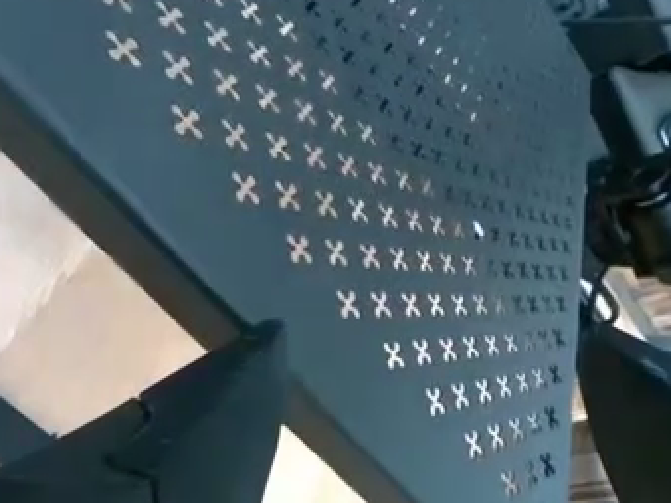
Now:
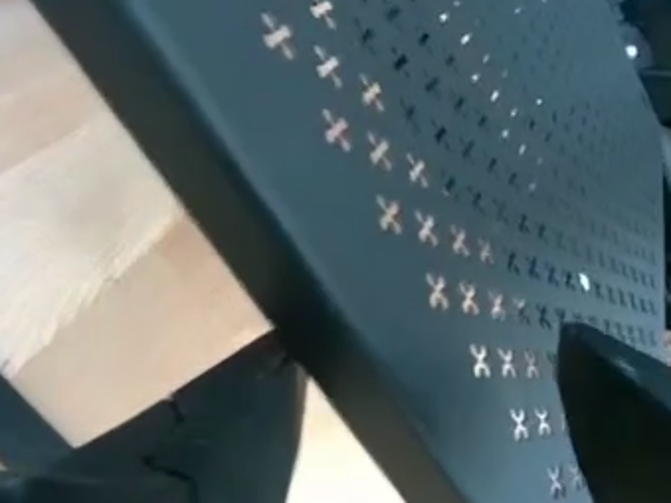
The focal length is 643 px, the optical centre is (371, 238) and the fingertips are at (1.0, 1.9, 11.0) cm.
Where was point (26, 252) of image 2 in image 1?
out of view
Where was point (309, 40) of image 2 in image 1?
[158, 47]
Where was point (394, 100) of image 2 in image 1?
[252, 88]
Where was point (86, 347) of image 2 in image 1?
[47, 342]
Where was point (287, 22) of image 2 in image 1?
[134, 35]
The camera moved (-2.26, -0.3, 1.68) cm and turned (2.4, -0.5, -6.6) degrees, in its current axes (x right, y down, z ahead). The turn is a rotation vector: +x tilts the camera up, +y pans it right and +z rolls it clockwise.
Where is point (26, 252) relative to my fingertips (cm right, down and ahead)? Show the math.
In image 1: out of view, so can't triangulate
Depth by eye ≈ 19.0 cm
Right of the camera = (x − centre x) × depth ÷ focal length = (26 − 371) × 19.0 ÷ 643 = -10.2 cm
Down from the camera = (y − centre y) × depth ÷ focal length = (252 − 238) × 19.0 ÷ 643 = 0.4 cm
From the fingertips = (right, down, depth) − fingertips = (-10.2, 0.4, 19.0) − (1.0, 1.9, 11.0) = (-11.2, -1.5, 8.0) cm
Would closing now pinch that exact spot? no
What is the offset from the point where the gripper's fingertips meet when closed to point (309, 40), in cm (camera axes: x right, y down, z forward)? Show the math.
In image 1: (158, 47)
Lens distortion: small
Corrected for the turn = (158, 47) rotated by (-2.4, 0.5, 6.6) degrees = (188, 54)
Shift in x = 188 − 309 = -121 px
Pixels from centre = 188 − 371 = -183 px
Depth = (focal length × move right − pixels from centre × move ahead) ÷ shift = (643 × (-2.26) − (-183) × 1.68) ÷ (-121) = (-1453.18 − (-307.44)) ÷ (-121) = -1145.74 ÷ (-121) = 9.5 cm
Right of the camera = (x − centre x) × depth ÷ focal length = (309 − 371) × 9.5 ÷ 643 = -0.9 cm
Down from the camera = (y − centre y) × depth ÷ focal length = (40 − 238) × 9.5 ÷ 643 = -2.9 cm
From the fingertips = (right, down, depth) − fingertips = (-0.9, -2.9, 9.5) − (1.0, 1.9, 11.0) = (-1.9, -4.8, -1.5) cm
Would closing now pinch that exact spot? no
